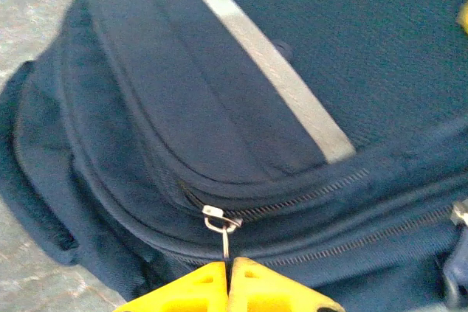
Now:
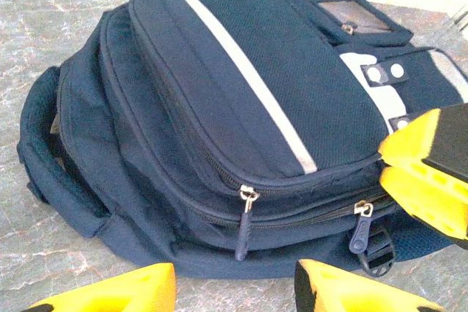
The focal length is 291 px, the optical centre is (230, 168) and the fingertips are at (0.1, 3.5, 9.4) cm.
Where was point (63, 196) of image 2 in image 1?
[28, 221]
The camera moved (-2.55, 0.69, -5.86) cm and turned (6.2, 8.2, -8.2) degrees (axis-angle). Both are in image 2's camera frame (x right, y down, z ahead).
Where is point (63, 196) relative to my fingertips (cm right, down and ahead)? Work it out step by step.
In image 1: (28, 221)
Lens distortion: small
Corrected for the turn = (28, 221) rotated by (-6.2, -8.2, 8.2) degrees = (-56, 226)
Disparity in x = -56 - 63 = -119 px
Pixels from centre = -56 - 230 = -286 px
Depth = (focal length * move right - pixels from centre * move ahead) / disparity = (291 * (-2.55) - (-286) * (-5.86)) / (-119) = (-742.05 - 1675.96) / (-119) = -2418.01 / (-119) = 20.3 cm
Right of the camera = (x - centre x) * depth / focal length = (63 - 230) * 20.3 / 291 = -11.6 cm
Down from the camera = (y - centre y) * depth / focal length = (196 - 168) * 20.3 / 291 = 2.0 cm
From the fingertips = (right, down, depth) - fingertips = (-11.6, 2.0, 20.3) - (0.1, 3.5, 9.4) = (-11.7, -1.5, 10.9) cm
Is that point where the fingertips would close? no
